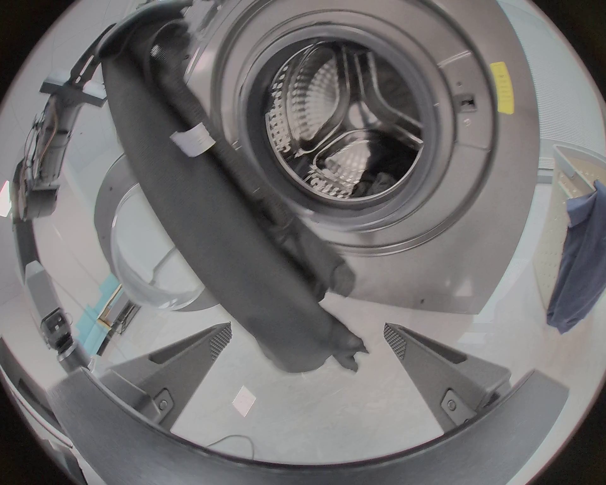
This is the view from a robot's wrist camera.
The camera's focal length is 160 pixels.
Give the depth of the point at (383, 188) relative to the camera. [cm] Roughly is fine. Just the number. 32
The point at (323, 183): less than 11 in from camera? No.
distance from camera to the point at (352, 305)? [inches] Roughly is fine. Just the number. 16
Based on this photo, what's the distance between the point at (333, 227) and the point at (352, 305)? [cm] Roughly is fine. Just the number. 23
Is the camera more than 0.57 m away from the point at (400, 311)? No.
